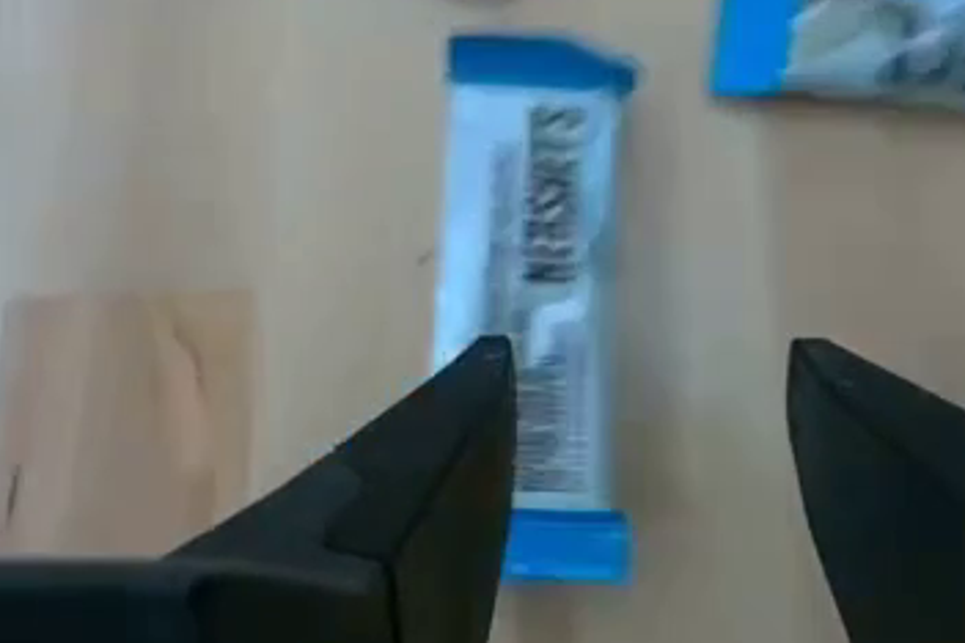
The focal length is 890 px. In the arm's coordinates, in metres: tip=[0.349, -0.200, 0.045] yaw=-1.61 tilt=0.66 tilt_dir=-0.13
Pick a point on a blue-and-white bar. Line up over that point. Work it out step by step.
Blue-and-white bar: at (540, 309)
Where the gripper would land: (621, 408)
Offset right in the image ≈ -0.014 m
Offset up in the image ≈ 0.014 m
Image right, in the arm's axes = (cos(yaw), sin(yaw)) = (cos(-1.61), sin(-1.61)) = (-0.039, -0.999)
Image up, in the arm's axes = (-sin(yaw), cos(yaw)) = (0.999, -0.039)
Move = offset right * image right + offset up * image up = -0.014 * (-0.039, -0.999) + 0.014 * (0.999, -0.039) = (0.015, 0.013) m
Target = tip + move = (0.349, -0.200) + (0.015, 0.013) = (0.364, -0.187) m
Length of the move = sqrt(0.015^2 + 0.013^2) = 0.01985 m
Lined up already (within 0.02 m)? 0.01985 < 0.02, so yes
